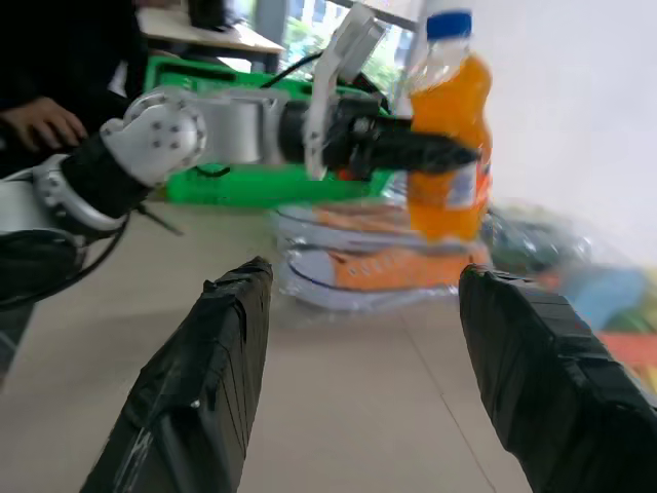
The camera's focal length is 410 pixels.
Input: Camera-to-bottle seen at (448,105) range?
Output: 26.9 centimetres
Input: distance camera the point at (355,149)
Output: 29.6 centimetres
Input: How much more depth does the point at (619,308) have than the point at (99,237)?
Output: 13.3 centimetres
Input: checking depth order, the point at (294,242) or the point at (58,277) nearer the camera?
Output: The point at (58,277)
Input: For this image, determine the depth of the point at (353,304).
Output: 43.0 centimetres
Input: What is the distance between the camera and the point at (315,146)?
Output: 29.3 centimetres
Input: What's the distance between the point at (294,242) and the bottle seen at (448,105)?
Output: 23.9 centimetres
